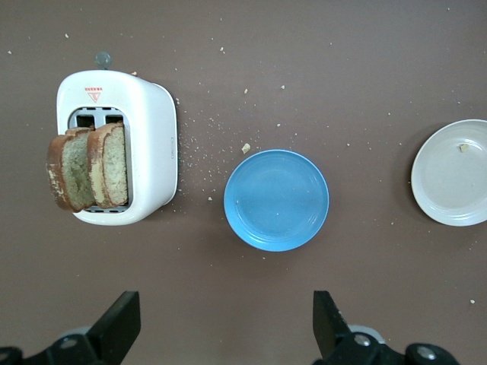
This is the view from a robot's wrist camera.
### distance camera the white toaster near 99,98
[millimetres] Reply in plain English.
398 mm.

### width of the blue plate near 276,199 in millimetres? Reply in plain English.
About 196 mm, judging by the image.

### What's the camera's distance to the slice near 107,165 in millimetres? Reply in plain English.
I'd say 361 mm.

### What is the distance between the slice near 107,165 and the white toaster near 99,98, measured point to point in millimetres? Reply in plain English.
About 105 mm apart.

